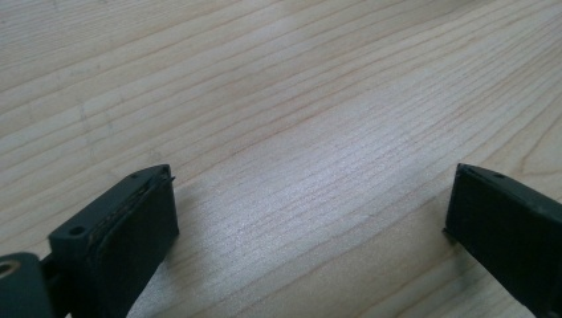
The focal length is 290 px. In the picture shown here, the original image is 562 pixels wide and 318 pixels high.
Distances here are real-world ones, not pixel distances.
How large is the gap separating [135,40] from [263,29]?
5.8 cm

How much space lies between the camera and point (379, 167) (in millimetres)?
105

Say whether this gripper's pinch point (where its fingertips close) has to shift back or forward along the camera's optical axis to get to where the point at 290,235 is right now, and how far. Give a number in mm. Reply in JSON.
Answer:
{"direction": "back", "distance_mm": 18}

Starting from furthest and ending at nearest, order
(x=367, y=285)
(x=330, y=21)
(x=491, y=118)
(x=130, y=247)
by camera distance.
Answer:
(x=330, y=21), (x=491, y=118), (x=367, y=285), (x=130, y=247)

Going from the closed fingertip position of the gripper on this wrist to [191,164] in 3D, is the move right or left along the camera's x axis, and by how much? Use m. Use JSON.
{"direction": "left", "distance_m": 0.043}

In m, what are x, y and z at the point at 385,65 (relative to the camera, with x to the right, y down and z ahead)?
(0.045, -0.041, 0.124)

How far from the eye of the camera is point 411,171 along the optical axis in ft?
0.342

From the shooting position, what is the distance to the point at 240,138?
4.35 inches

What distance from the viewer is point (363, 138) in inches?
4.33

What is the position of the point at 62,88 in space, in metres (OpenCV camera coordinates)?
(-0.092, -0.030, 0.120)

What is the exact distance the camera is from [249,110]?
0.379 ft

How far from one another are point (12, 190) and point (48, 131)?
24mm

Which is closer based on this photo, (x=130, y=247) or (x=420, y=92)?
(x=130, y=247)

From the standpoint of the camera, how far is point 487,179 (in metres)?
0.071

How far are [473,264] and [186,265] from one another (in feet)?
0.303

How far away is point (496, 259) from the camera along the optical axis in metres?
0.070

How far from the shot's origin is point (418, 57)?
12.6 cm

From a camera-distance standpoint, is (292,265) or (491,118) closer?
(292,265)

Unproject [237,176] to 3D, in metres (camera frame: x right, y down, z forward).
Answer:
(-0.016, 0.006, 0.104)

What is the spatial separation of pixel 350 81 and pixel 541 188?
0.079 metres

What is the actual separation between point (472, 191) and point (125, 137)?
0.386 feet

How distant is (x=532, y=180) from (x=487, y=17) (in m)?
0.082

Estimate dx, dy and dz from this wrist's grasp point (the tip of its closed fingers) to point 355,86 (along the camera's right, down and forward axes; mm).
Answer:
(21, -38, 6)

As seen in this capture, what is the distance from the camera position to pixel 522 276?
0.208ft

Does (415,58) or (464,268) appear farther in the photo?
(415,58)

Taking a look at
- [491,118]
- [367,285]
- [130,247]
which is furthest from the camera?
[491,118]

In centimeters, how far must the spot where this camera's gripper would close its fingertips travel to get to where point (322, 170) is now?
1.1
